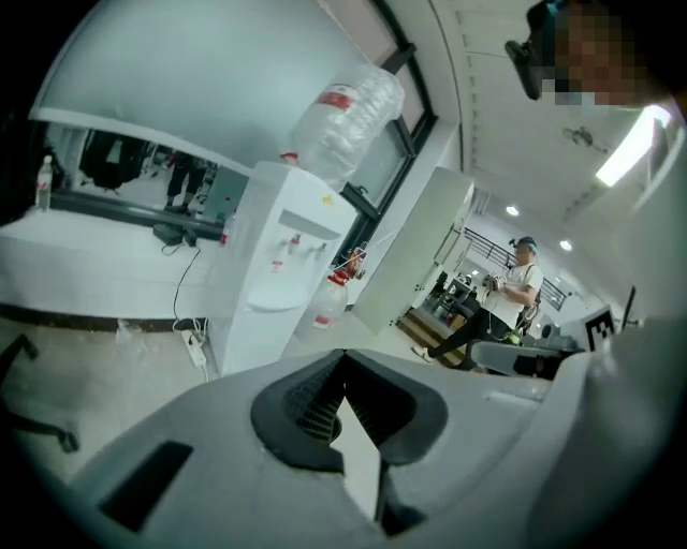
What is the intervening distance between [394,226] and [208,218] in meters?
1.579

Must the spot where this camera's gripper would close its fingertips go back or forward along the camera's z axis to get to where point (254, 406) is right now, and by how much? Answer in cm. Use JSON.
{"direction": "back", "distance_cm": 6.5}

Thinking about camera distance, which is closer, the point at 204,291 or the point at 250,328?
the point at 250,328

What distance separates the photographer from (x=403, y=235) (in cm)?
156.2

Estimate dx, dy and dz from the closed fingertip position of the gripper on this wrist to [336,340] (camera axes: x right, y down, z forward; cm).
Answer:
(-6.8, 52.1, 108.8)

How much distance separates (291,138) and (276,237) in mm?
329

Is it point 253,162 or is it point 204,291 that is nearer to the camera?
point 204,291

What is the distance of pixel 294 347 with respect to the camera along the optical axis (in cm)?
90.7

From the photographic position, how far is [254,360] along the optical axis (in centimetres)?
60.3

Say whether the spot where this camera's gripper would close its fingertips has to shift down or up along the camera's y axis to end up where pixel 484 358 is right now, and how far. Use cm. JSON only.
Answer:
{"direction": "down", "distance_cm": 4.7}

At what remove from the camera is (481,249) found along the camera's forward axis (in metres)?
4.901

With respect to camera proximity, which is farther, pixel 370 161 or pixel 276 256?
pixel 370 161

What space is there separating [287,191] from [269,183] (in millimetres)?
68

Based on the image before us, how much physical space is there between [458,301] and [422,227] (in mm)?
1905

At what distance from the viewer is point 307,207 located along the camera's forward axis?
403 mm

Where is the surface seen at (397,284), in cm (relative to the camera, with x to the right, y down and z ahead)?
(53.1, 17.3, 155.2)

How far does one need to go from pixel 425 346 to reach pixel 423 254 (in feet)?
4.102

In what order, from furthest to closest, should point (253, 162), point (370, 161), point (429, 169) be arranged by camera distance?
point (429, 169), point (370, 161), point (253, 162)

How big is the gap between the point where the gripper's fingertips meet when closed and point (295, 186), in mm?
364

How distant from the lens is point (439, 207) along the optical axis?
1398 millimetres

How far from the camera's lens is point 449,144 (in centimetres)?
142.1

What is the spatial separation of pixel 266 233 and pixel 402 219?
1502 mm

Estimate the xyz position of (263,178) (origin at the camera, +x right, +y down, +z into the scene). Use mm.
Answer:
(-225, -248, 391)

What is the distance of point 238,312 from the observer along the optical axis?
16.72 inches

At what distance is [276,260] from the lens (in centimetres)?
46.2

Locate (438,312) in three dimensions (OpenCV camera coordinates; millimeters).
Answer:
(1858, 896, 2863)

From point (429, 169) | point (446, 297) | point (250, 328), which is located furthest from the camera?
point (446, 297)
